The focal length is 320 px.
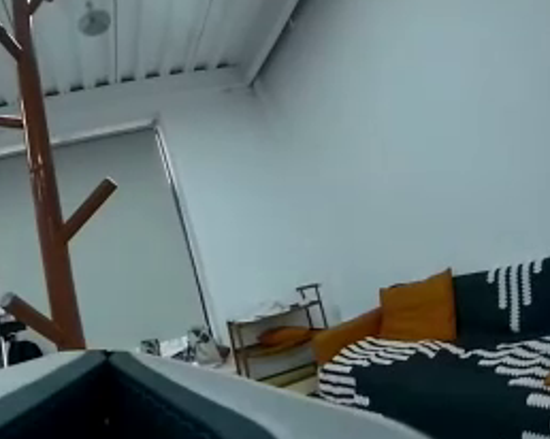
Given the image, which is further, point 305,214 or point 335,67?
point 305,214

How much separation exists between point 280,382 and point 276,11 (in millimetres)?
2688

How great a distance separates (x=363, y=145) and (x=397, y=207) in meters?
0.45

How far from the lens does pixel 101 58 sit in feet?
6.84

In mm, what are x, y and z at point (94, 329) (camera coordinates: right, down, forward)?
(-1308, 894, 2166)

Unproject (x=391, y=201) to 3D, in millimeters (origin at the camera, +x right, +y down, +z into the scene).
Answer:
(735, -107, 2201)

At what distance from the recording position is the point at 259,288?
2624 millimetres

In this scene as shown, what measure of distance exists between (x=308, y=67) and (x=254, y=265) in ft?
5.18

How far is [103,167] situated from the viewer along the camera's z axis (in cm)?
249.9

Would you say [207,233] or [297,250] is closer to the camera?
[207,233]

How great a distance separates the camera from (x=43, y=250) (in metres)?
0.29

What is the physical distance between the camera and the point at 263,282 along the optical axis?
265.1 centimetres

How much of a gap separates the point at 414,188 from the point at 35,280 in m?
2.73

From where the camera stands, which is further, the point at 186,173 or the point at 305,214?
the point at 305,214

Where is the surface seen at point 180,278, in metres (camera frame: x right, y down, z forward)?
(-0.741, 0.490, 2.577)

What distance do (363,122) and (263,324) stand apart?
5.168 feet

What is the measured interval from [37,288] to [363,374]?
7.553 feet

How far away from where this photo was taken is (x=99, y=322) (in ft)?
7.19

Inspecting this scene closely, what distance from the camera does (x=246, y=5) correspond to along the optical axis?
2.28m

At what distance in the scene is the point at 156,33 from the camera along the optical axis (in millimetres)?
2131

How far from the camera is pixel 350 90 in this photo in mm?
2233
